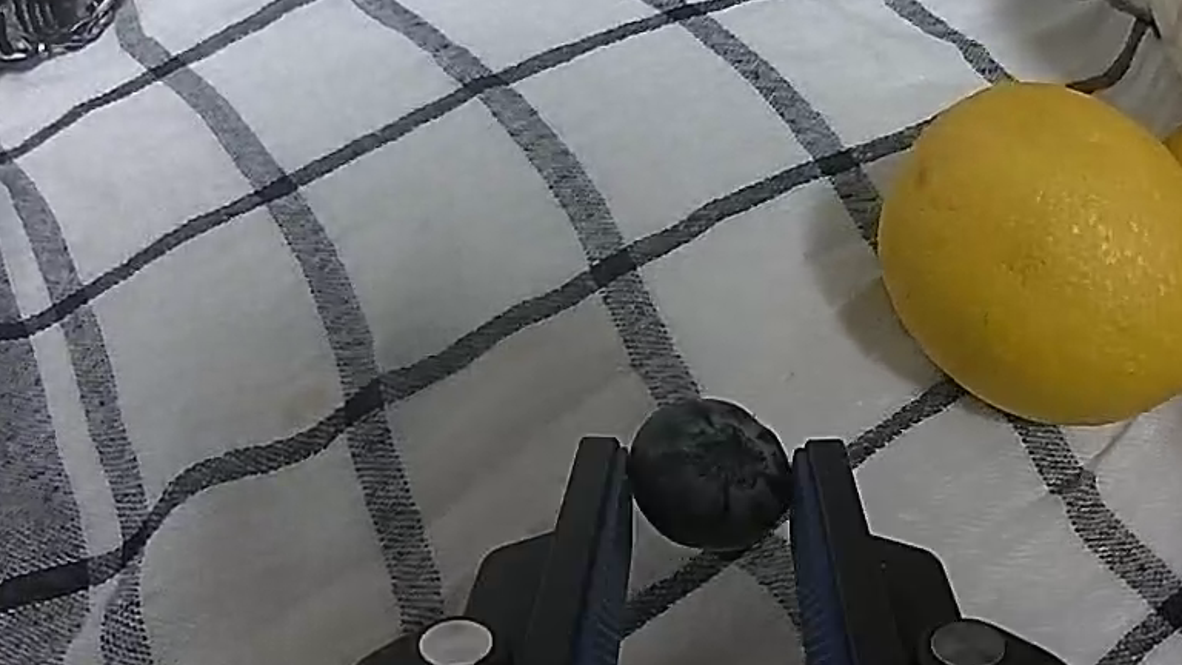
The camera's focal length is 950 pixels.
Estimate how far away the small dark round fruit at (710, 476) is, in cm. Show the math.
Physical size ≈ 2.0 cm
Endpoints: (692, 547), (729, 402)
Size in pixels = sqrt((729 - 692)^2 + (547 - 402)^2) = 150 px
Depth = focal length * physical size / size in pixels = 950 * 2.0 / 150 = 12.7 cm
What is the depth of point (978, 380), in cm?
15.6
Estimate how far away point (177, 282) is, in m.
0.175
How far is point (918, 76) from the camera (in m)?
0.225
